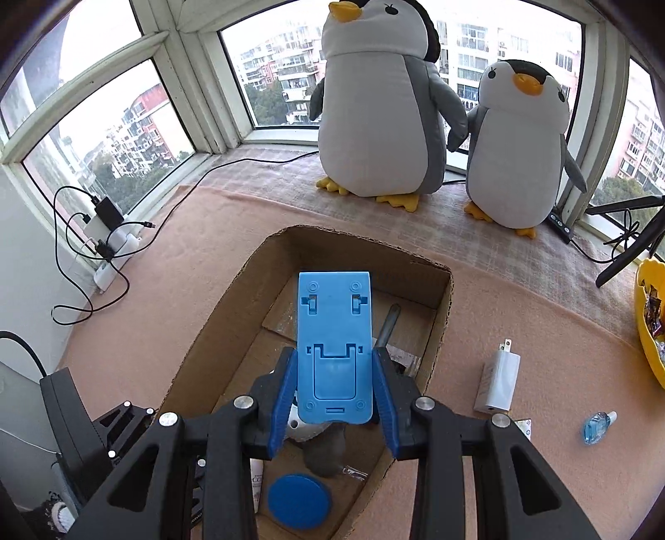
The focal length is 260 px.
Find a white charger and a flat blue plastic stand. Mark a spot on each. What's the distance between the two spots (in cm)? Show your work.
White charger: at (499, 382), depth ≈ 15.6 cm
Flat blue plastic stand: at (335, 332), depth ≈ 11.5 cm
Offset in the image plane ≈ 13.6 cm
Depth offset = 15.6 − 11.5 = 4.1 cm
Distance = √(offset in the image plane² + depth offset²) = √(13.6² + 4.1²) = 14.2 cm
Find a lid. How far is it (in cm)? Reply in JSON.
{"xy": [299, 501], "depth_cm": 14.3}
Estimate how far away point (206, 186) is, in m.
0.447
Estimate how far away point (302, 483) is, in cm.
15.2
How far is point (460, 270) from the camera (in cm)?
25.2
